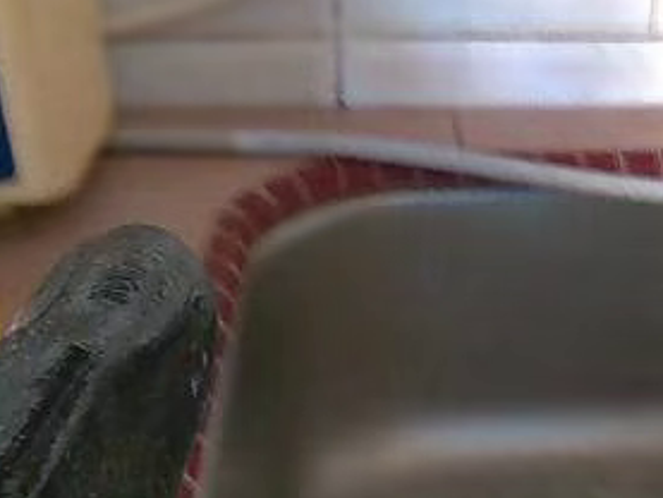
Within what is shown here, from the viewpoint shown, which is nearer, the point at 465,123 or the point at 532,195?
the point at 532,195

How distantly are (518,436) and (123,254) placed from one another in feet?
1.30

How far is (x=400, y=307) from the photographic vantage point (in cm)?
43.4

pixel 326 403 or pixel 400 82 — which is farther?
pixel 400 82

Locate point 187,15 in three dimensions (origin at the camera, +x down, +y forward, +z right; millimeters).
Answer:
(-111, 470, -67)

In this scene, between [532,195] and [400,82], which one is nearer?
[532,195]

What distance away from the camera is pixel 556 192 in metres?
0.42

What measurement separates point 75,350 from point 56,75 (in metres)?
0.29

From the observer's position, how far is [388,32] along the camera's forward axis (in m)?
0.47

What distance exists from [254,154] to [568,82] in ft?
0.55

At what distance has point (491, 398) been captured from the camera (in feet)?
1.51

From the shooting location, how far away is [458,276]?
0.43 m

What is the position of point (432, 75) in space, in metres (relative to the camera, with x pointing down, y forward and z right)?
(-0.087, 0.484, 0.051)

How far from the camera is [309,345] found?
41.2 centimetres

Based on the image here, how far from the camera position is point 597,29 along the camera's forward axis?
0.47 metres

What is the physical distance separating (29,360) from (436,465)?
0.40 m

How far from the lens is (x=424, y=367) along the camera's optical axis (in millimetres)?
449

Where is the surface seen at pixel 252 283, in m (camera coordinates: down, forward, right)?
(0.013, 0.372, -0.029)

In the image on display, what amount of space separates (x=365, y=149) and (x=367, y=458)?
14.3cm

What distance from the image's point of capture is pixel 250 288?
0.37 metres
